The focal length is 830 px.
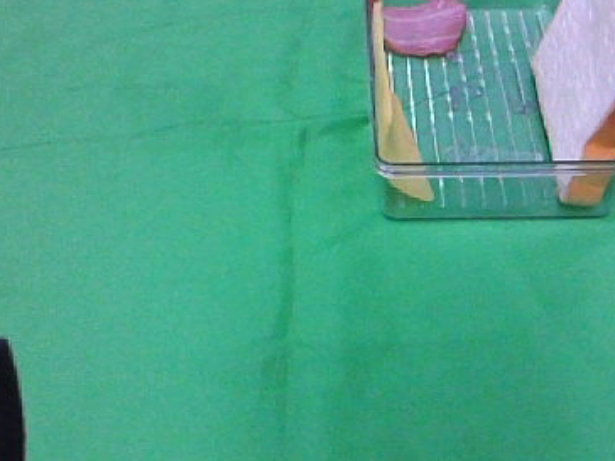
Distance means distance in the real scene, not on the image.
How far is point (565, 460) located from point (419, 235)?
0.426 ft

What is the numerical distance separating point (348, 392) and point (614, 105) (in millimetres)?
181

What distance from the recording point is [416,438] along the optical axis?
0.374 m

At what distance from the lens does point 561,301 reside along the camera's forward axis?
41.1cm

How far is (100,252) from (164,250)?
0.033 m

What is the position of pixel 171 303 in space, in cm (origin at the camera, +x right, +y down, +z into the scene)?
(-6.7, 3.6, 41.9)

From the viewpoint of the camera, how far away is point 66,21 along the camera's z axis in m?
0.550

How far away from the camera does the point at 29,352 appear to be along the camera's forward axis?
406 millimetres

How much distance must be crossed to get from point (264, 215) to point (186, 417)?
0.117 meters

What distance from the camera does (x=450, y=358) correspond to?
39.5cm

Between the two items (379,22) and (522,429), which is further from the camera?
(379,22)

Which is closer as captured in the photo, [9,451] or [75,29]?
[9,451]

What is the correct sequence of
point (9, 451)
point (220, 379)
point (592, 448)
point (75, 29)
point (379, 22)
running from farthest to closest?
point (75, 29)
point (379, 22)
point (220, 379)
point (592, 448)
point (9, 451)

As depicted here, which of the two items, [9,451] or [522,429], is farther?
[522,429]

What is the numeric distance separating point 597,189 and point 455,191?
0.232ft

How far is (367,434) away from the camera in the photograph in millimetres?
376

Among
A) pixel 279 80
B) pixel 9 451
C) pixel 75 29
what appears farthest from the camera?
pixel 75 29

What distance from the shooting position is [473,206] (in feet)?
1.432

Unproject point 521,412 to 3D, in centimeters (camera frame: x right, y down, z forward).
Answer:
(9.6, 8.1, 37.9)

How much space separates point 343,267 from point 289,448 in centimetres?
9.7

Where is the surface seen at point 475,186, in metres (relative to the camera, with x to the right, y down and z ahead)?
(0.087, -0.023, 0.428)

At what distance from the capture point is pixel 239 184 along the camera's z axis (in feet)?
1.515

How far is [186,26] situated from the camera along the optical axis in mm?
543
